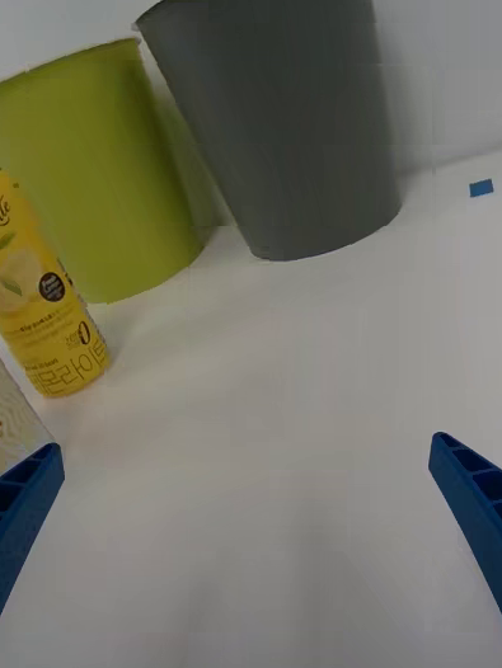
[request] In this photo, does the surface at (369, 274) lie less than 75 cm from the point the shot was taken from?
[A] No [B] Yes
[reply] [B] Yes
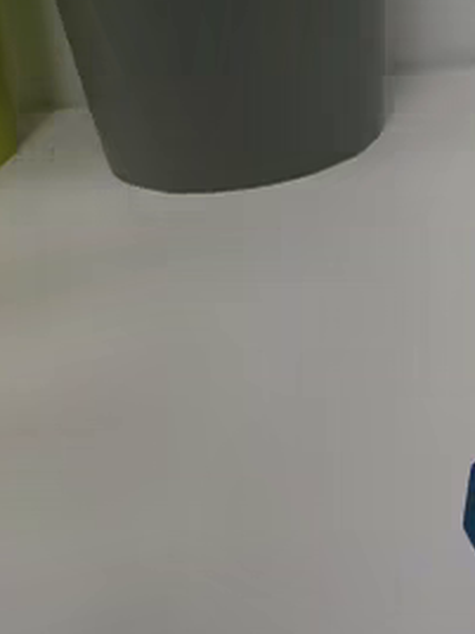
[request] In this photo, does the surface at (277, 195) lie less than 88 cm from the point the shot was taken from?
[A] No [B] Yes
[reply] [B] Yes
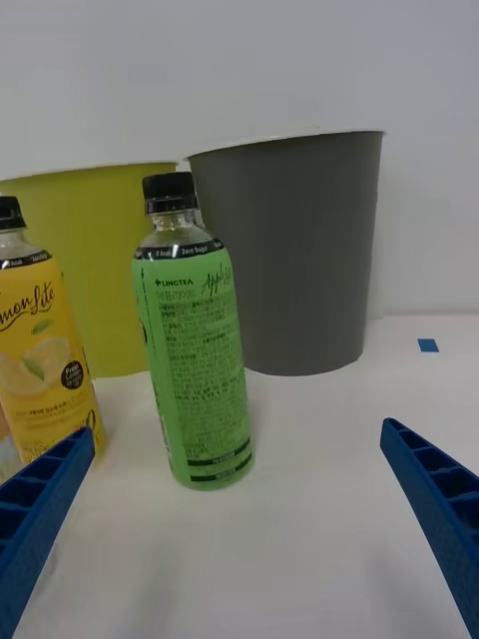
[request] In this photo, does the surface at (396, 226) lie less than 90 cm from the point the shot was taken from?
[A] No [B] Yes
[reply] [B] Yes
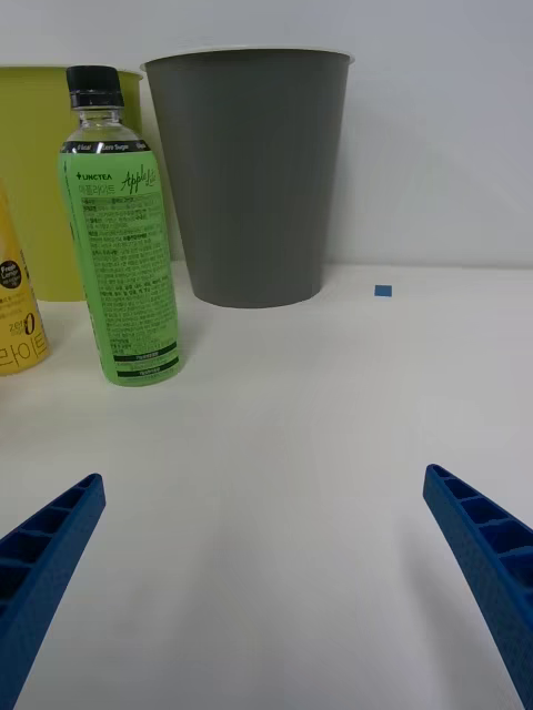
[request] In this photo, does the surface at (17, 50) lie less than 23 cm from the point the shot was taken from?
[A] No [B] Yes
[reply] [A] No
